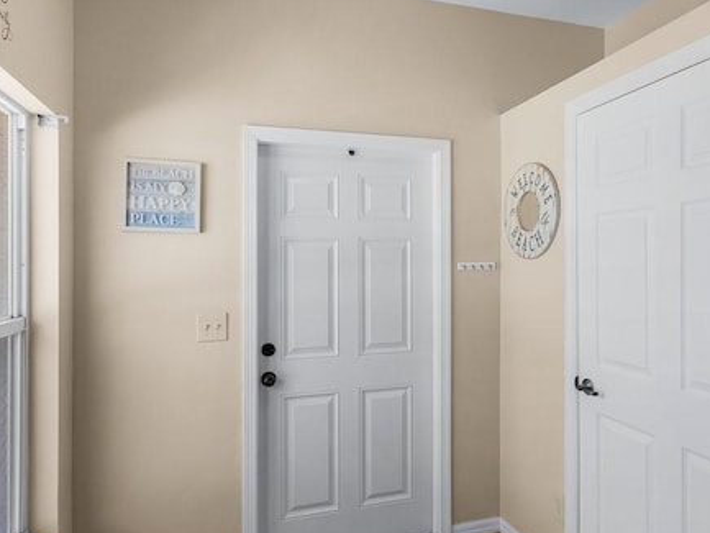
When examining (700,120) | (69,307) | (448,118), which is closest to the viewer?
(700,120)

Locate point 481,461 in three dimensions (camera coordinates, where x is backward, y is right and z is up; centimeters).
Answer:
(-267, 66, -102)

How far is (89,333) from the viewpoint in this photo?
7.40 feet

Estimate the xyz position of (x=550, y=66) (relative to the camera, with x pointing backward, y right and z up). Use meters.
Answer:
(-2.80, 1.08, 1.10)

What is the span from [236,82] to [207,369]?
1273 mm

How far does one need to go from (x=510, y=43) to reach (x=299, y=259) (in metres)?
1.61

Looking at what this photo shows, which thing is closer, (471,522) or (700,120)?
(700,120)

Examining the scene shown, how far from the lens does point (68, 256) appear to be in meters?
2.17

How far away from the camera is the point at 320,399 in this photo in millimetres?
2550

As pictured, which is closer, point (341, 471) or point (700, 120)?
point (700, 120)

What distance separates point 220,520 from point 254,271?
3.63 ft

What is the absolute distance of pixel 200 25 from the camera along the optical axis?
237 cm

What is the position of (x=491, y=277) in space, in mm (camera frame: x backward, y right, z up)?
(-2685, 717, -60)

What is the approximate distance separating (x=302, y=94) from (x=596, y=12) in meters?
1.62

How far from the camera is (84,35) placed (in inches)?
88.8

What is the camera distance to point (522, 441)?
8.17 feet

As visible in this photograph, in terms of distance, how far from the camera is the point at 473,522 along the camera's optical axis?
265cm

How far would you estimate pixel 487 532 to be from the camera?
8.72 feet

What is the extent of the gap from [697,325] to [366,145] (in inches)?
62.9

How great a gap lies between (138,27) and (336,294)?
1.43 m

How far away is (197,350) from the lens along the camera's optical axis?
2.35 m

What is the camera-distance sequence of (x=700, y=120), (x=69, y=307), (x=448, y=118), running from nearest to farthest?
(x=700, y=120) → (x=69, y=307) → (x=448, y=118)
